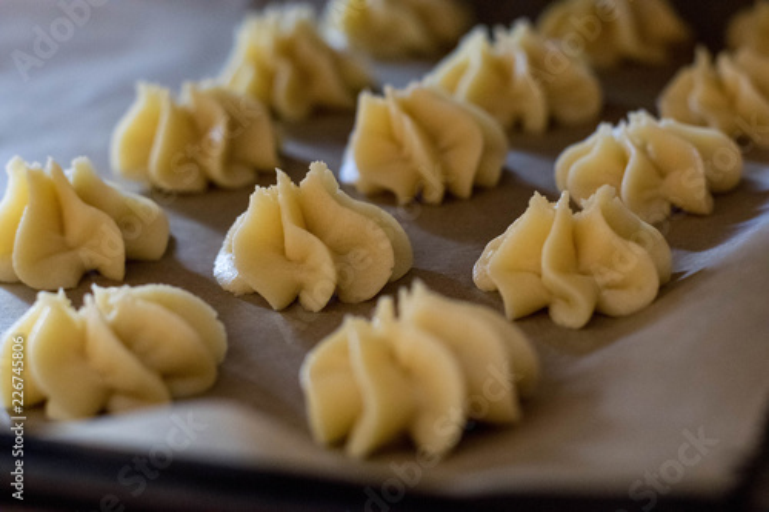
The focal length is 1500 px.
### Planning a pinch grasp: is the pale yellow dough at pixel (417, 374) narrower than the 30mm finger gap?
nope

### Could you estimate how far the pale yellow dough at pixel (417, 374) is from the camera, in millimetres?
Maybe 282mm.

